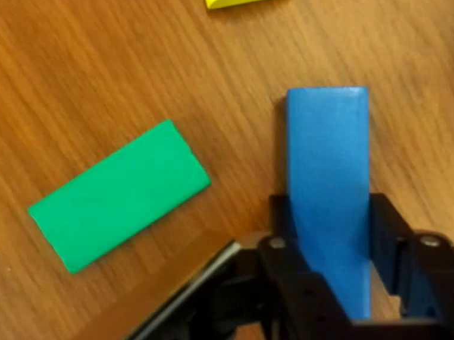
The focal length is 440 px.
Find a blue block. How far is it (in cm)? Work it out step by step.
Position in the image: (329, 173)
Opposite edges: (291, 203), (368, 203)
Apparent size = 368 - 291 = 77 px
Actual size ≈ 2.8 cm
Distance = focal length * actual size / apparent size = 440 * 2.8 / 77 = 16.0 cm
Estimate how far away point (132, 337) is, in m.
0.088
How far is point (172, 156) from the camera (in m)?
0.156
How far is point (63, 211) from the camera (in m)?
0.154
